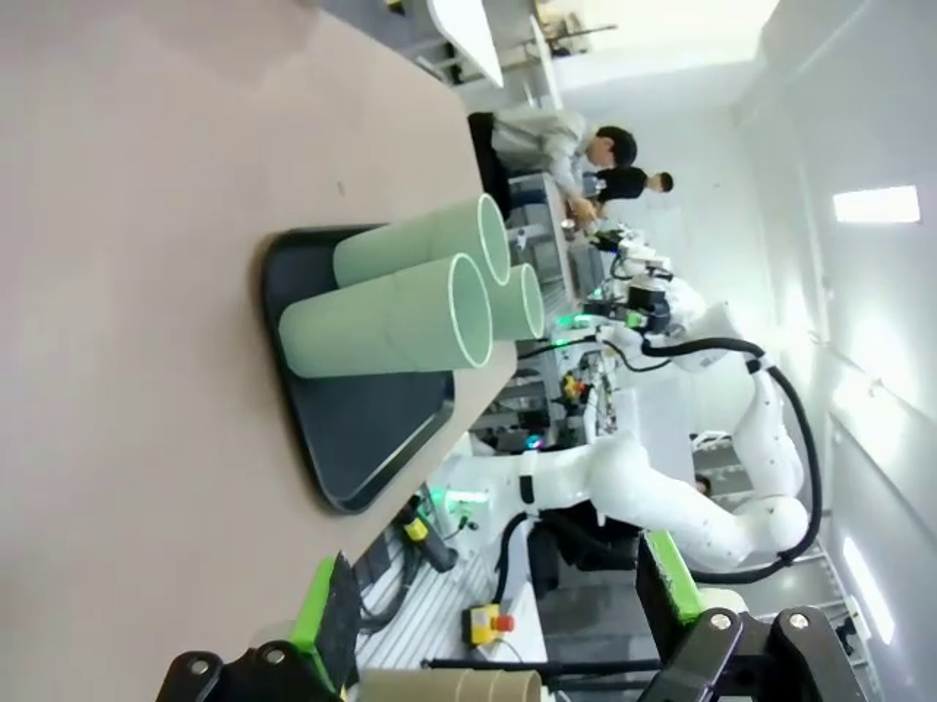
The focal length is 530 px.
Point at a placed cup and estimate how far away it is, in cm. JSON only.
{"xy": [420, 318], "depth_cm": 36.1}
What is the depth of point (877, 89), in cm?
212.6
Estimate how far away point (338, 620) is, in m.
0.114
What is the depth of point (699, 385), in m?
5.062
